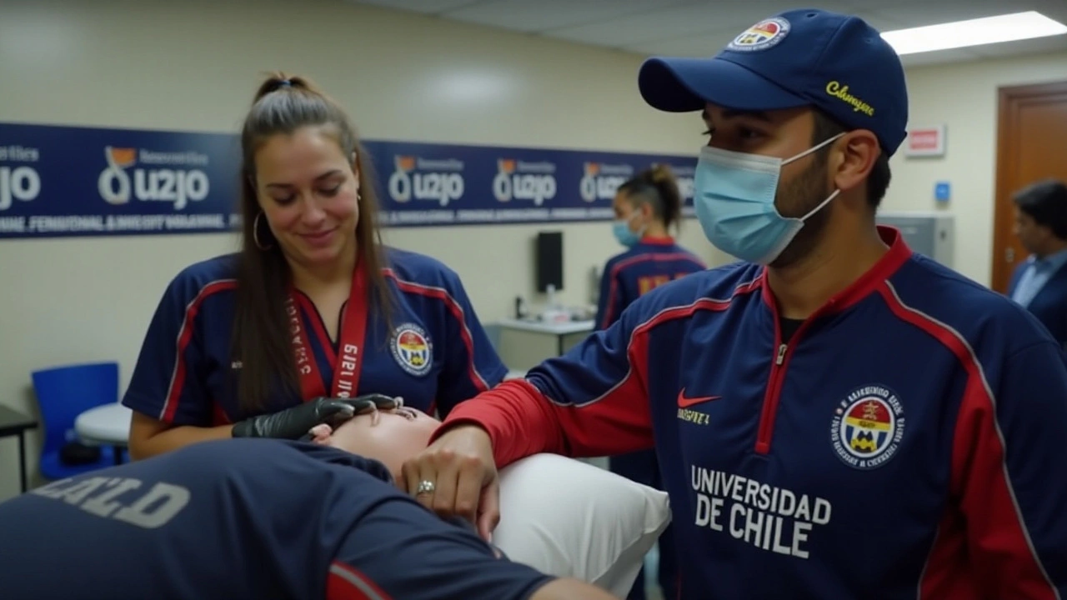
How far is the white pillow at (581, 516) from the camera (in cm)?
124.7
